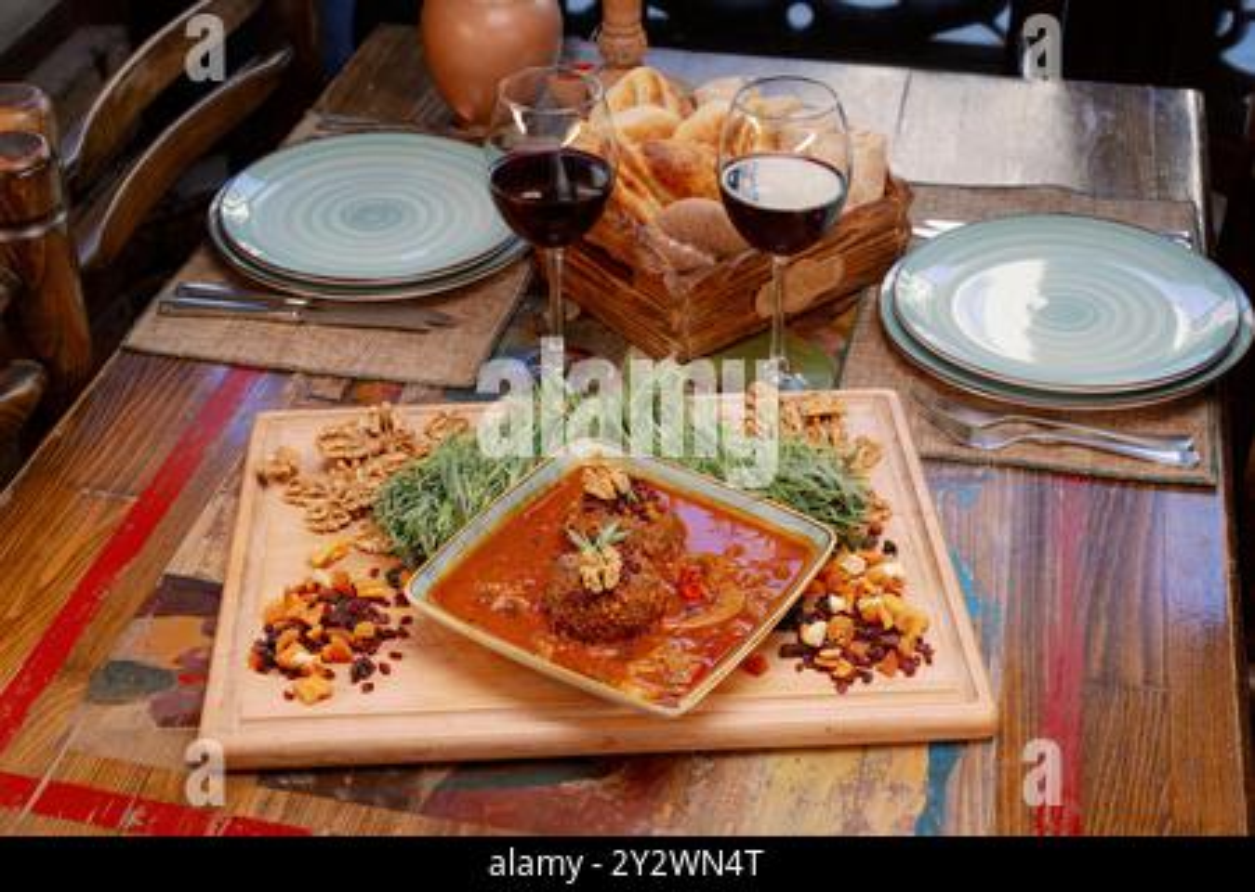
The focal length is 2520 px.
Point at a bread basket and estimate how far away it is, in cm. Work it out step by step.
Pixel: (698, 280)
Opposite edges: (598, 224), (891, 263)
Apparent size = sqrt((891 - 598)^2 + (263 - 224)^2) = 296 px
True size: about 21.9 cm
Depth = focal length * true size / apparent size = 2520 * 21.9 / 296 = 186.4 cm
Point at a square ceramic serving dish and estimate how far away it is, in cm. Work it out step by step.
Pixel: (637, 469)
Opposite edges: (414, 575), (832, 547)
Apparent size = sqrt((832 - 414)^2 + (575 - 547)^2) = 419 px
True size: about 27.2 cm
Depth = focal length * true size / apparent size = 2520 * 27.2 / 419 = 163.6 cm
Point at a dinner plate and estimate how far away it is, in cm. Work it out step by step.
Pixel: (1066, 305)
Opposite edges: (896, 288), (1239, 319)
Apparent size = sqrt((1239 - 896)^2 + (319 - 288)^2) = 344 px
True size: about 25.8 cm
Depth = focal length * true size / apparent size = 2520 * 25.8 / 344 = 189.0 cm
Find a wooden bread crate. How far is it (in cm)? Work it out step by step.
Pixel: (737, 282)
Opposite edges: (595, 316), (907, 241)
Apparent size = sqrt((907 - 595)^2 + (316 - 241)^2) = 321 px
True size: about 23.8 cm
Depth = focal length * true size / apparent size = 2520 * 23.8 / 321 = 186.8 cm
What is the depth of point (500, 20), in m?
2.108
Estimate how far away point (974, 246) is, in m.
1.953
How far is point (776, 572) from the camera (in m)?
1.605
